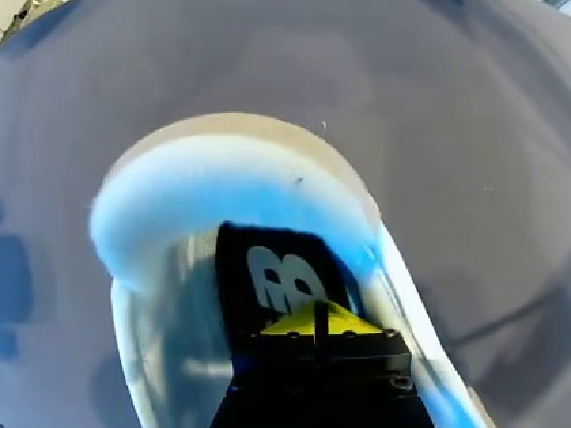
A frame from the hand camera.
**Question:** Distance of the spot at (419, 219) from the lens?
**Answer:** 15.6 centimetres

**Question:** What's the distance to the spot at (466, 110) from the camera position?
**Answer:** 17.0 centimetres

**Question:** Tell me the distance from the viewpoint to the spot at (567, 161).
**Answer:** 16.8 centimetres

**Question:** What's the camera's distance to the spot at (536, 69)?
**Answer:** 18.5 centimetres

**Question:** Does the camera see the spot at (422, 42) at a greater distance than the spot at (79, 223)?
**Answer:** yes

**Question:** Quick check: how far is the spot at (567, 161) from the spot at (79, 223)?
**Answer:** 39.9 centimetres

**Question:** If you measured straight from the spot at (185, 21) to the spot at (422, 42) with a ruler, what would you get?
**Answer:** 18.9 centimetres

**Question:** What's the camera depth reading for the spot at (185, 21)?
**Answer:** 17.7 centimetres

